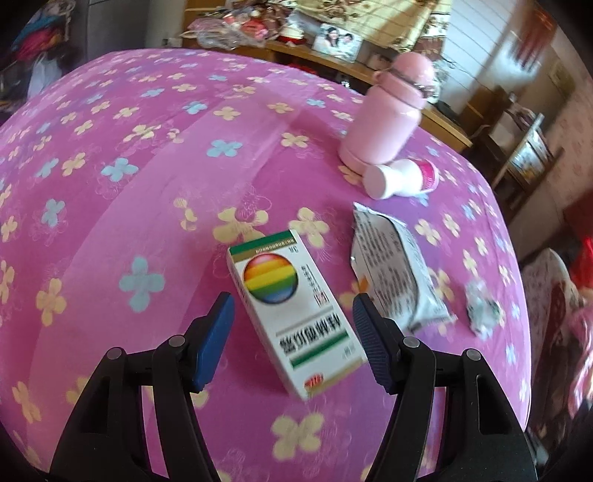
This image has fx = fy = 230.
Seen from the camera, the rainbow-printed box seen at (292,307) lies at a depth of 13.1 centimetres.
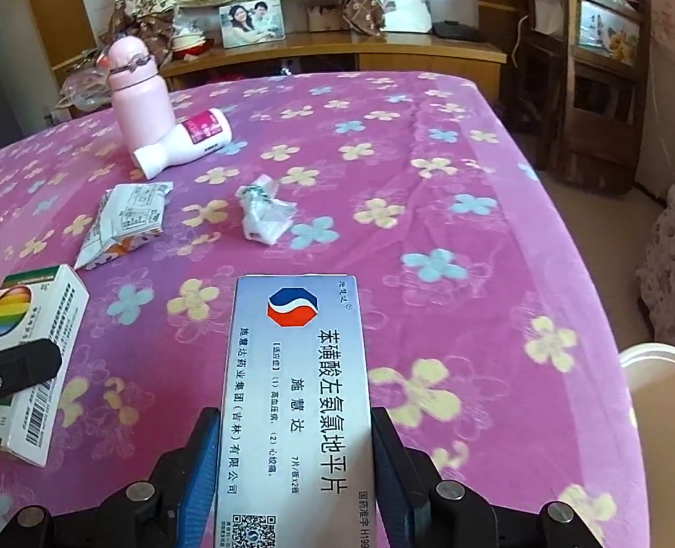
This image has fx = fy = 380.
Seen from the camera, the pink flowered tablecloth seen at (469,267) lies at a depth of 25.7 centimetres.
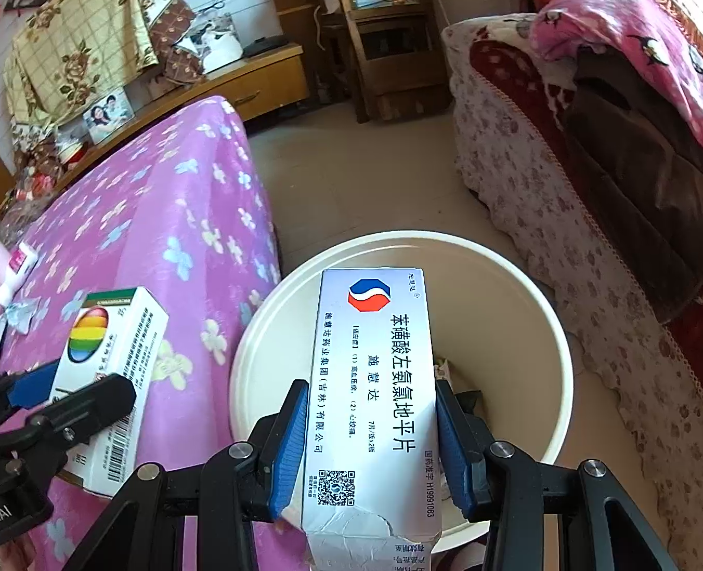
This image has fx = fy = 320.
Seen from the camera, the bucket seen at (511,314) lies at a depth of 25.4 centimetres.
